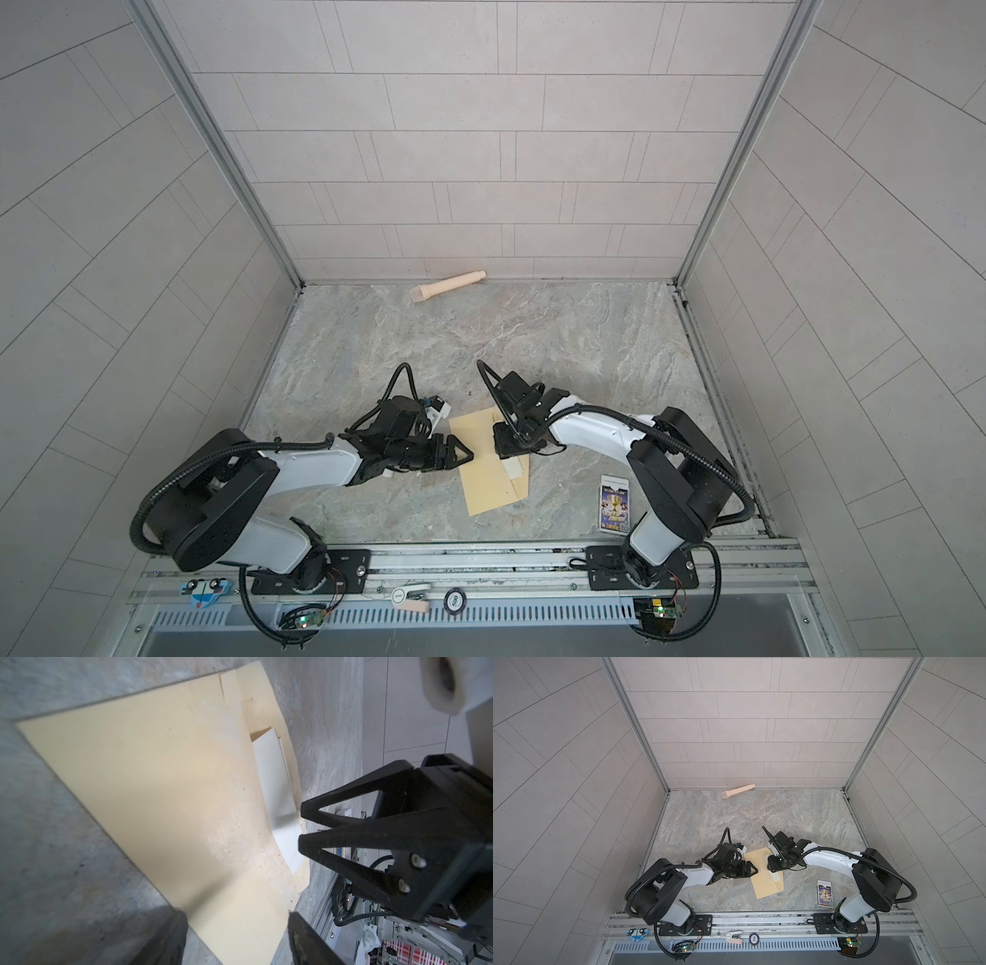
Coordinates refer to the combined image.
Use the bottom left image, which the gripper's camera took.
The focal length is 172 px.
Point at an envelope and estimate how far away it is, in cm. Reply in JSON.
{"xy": [173, 790], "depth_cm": 8.9}
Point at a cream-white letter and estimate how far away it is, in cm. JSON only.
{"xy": [277, 790], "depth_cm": 15.9}
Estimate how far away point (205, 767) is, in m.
0.102
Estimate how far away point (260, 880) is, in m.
0.150
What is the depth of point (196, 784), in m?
0.098
